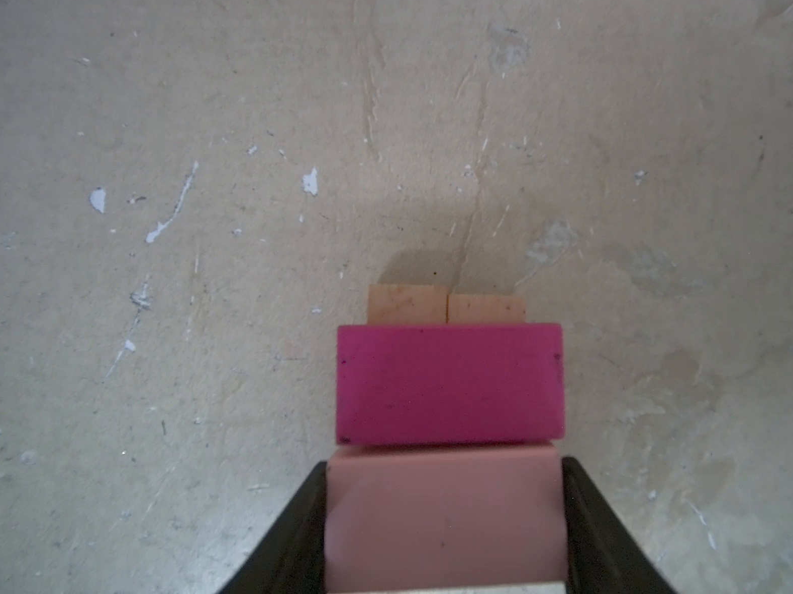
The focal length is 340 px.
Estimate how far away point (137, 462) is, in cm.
11.2
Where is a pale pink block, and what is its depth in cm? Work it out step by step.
Pixel: (451, 517)
Edge pixels: (326, 520), (563, 511)
Apparent size = sqrt((563 - 326)**2 + (520 - 511)**2) = 237 px
Actual size ~ 5.7 cm
Distance = focal length * actual size / apparent size = 340 * 5.7 / 237 = 8.2 cm
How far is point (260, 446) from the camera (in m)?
0.114
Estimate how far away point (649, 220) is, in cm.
12.6
